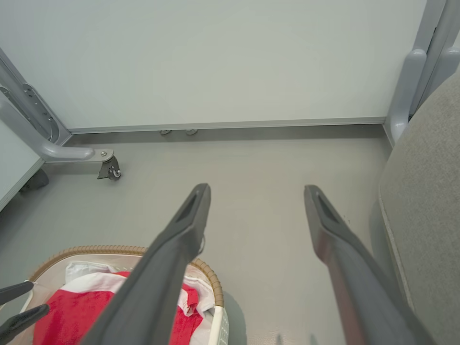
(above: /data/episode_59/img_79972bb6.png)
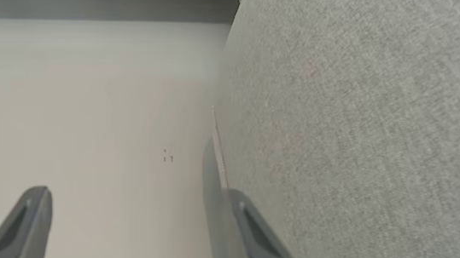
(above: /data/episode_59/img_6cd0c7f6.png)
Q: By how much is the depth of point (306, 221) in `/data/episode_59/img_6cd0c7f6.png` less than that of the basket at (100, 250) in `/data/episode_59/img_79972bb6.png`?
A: 14.4 centimeters
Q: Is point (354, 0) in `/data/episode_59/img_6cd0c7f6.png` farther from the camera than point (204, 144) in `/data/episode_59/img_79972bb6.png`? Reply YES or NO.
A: NO
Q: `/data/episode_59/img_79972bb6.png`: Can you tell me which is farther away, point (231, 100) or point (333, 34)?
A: point (231, 100)
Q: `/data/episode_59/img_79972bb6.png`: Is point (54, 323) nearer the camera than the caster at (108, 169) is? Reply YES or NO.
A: YES
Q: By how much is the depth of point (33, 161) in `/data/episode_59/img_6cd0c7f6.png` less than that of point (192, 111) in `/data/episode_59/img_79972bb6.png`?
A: 17.9 centimeters
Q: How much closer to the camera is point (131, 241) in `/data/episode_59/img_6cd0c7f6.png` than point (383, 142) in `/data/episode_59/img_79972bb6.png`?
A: 15.9 centimeters
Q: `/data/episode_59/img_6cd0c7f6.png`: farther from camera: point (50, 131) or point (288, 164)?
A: point (50, 131)
